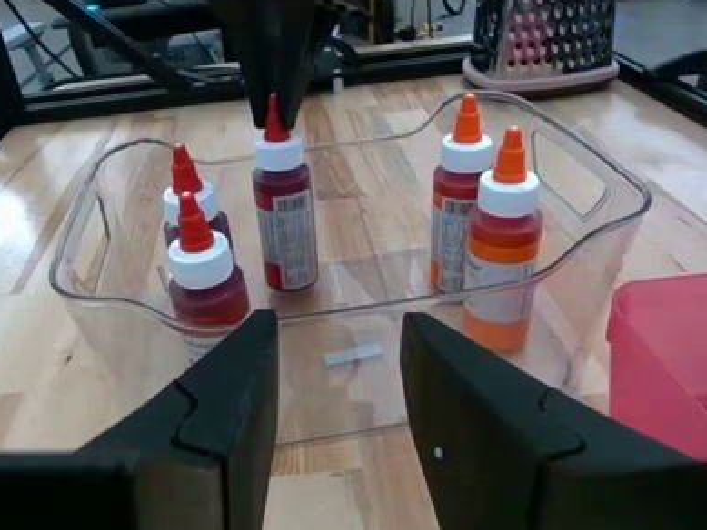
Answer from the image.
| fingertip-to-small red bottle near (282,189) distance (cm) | 23.4 |
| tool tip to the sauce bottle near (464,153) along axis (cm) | 19.8 |
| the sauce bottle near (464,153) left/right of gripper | right |
